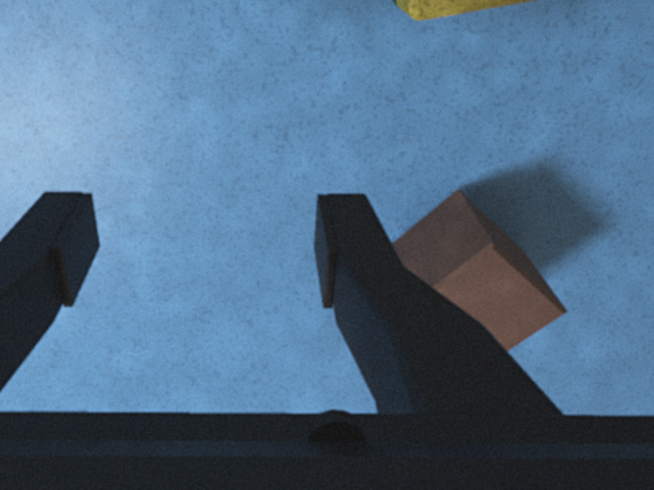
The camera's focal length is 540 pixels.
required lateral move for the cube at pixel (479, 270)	right
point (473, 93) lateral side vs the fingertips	right
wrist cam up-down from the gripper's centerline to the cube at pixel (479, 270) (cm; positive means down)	4.3
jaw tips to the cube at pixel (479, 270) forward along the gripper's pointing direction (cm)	4.0
